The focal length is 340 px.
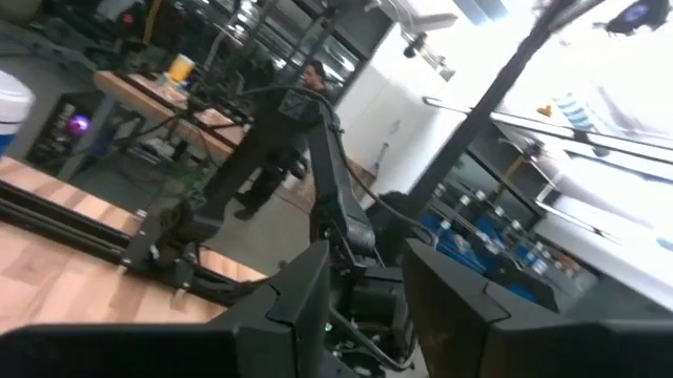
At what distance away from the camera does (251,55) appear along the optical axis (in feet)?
13.912

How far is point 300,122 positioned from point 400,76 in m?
4.819

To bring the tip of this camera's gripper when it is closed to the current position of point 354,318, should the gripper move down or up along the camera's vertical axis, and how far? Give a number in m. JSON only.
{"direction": "down", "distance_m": 0.112}

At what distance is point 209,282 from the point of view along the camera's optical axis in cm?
67.1

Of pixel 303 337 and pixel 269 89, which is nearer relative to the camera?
pixel 303 337

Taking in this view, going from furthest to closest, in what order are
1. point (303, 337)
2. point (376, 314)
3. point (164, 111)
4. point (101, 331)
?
point (164, 111) > point (376, 314) > point (303, 337) > point (101, 331)

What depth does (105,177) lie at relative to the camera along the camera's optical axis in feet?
6.565

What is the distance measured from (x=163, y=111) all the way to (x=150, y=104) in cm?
6.3

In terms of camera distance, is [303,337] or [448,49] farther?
[448,49]

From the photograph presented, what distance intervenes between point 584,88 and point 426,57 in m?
2.152

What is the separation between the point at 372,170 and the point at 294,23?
227.5 centimetres

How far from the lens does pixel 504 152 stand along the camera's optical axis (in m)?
5.372

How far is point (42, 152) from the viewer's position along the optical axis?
203.4 cm

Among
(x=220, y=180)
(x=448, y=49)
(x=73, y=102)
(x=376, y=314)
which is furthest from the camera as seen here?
(x=448, y=49)

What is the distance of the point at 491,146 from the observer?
211.04 inches

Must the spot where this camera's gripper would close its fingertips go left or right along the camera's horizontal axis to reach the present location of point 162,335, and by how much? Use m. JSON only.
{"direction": "left", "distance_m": 0.028}

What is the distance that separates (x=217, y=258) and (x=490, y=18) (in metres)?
3.067

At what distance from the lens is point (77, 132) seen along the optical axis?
6.660 ft

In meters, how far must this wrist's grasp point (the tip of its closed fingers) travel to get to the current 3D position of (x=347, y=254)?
0.266

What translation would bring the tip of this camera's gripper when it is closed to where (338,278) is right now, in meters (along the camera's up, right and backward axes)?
(-0.076, -0.011, -0.266)

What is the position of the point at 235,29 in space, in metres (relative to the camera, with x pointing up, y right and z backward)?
(2.001, -1.276, -4.170)

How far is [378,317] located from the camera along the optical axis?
34.0cm

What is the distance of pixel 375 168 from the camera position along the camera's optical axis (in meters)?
5.149

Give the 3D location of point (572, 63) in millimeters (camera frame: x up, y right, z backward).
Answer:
(1195, 2167, -3126)

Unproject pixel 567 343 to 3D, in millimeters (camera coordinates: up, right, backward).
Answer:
(-19, 28, -42)

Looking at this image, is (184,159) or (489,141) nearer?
(184,159)

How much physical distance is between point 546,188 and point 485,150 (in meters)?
1.157
